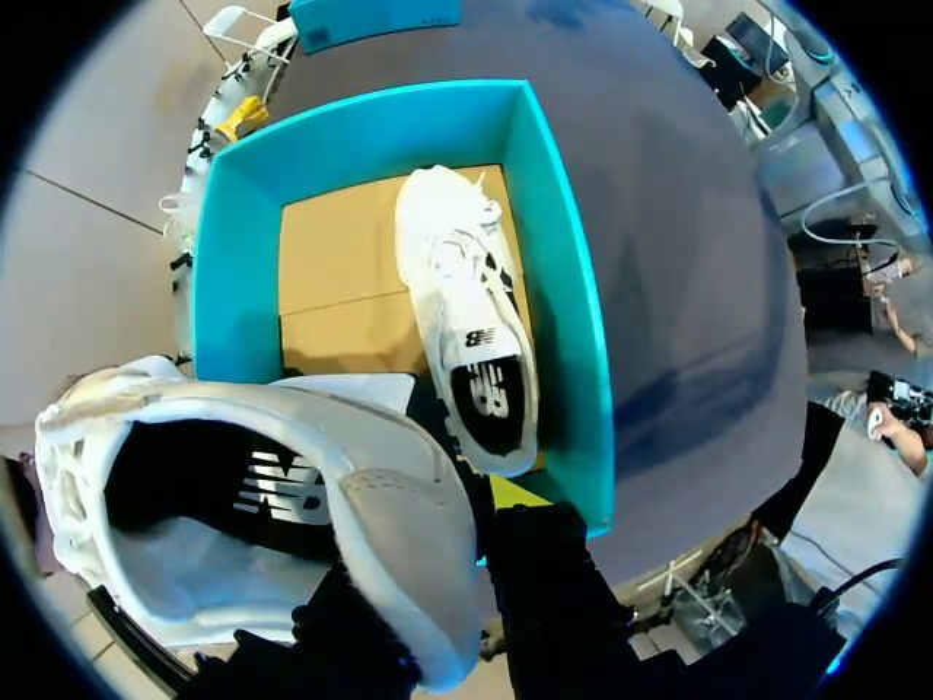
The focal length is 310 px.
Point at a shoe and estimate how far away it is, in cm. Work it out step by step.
Location: (448, 229)
Opposite edges: (420, 333), (517, 311)
Size in the image = sqrt((517 - 420)^2 + (333 - 311)^2) = 99 px
Actual size: about 7.0 cm
Distance from the camera = focal length * actual size / size in the image = 310 * 7.0 / 99 = 21.9 cm
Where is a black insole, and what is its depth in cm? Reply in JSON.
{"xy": [487, 390], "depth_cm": 27.0}
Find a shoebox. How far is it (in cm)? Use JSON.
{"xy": [299, 290], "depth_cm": 30.8}
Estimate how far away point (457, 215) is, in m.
0.23
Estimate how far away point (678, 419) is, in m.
0.33
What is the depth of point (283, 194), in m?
0.28
